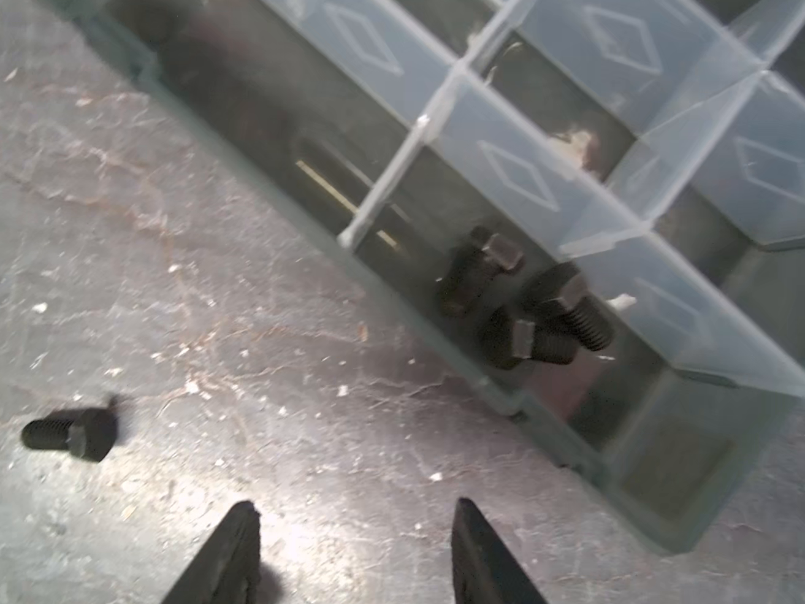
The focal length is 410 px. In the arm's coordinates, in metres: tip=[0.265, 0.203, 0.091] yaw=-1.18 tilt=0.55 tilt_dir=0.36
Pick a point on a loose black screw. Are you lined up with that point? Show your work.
Loose black screw: pixel (70, 435)
Spot straight below the gripper: (347, 438)
Gap right in the picture ~ -0.106 m
Gap up in the picture ~ 0.006 m
Picture right, in the arm's axes = (cos(yaw), sin(yaw)) = (cos(-1.18), sin(-1.18)) = (0.381, -0.925)
Picture up, in the arm's axes = (-sin(yaw), cos(yaw)) = (0.925, 0.381)
Move = gap right * picture right + gap up * picture up = -0.106 * (0.381, -0.925) + 0.006 * (0.925, 0.381) = (-0.035, 0.100) m
New position = tip + move = (0.265, 0.203) + (-0.035, 0.100) = (0.230, 0.303) m
Length of the move = sqrt((-0.035)**2 + 0.100**2) = 0.106 m
Lined up (within 0.02 m)? 0.106 >= 0.02, so no
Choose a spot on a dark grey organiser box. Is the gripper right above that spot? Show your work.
Dark grey organiser box: pixel (655, 491)
Spot straight below the gripper: (347, 438)
Gap right in the picture ~ 0.113 m
Gap up in the picture ~ -0.012 m
Picture right, in the arm's axes = (cos(yaw), sin(yaw)) = (cos(-1.18), sin(-1.18)) = (0.381, -0.925)
Picture up, in the arm's axes = (-sin(yaw), cos(yaw)) = (0.925, 0.381)
Move = gap right * picture right + gap up * picture up = 0.113 * (0.381, -0.925) + (-0.012) * (0.925, 0.381) = (0.032, -0.109) m
New position = tip + move = (0.265, 0.203) + (0.032, -0.109) = (0.297, 0.094) m
Length of the move = sqrt(0.032**2 + (-0.109)**2) = 0.114 m
Lined up (within 0.02 m)? 0.114 >= 0.02, so no
